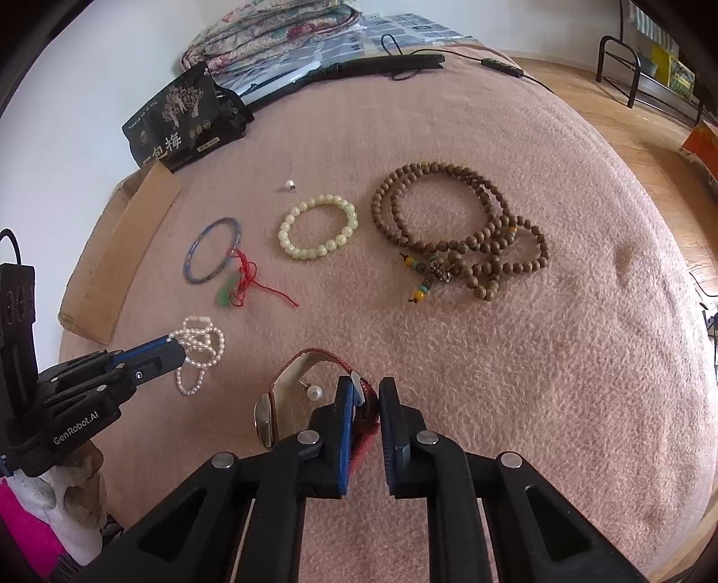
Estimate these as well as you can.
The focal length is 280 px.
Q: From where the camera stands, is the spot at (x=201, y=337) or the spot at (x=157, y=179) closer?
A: the spot at (x=201, y=337)
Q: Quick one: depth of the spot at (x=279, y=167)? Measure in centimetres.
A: 25.4 cm
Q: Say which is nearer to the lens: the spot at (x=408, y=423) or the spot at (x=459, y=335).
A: the spot at (x=408, y=423)
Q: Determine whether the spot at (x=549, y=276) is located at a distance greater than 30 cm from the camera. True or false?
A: false
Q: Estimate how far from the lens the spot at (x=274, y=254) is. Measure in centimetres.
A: 20.3 cm
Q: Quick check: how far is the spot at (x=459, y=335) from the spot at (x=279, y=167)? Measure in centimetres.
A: 24.3 cm
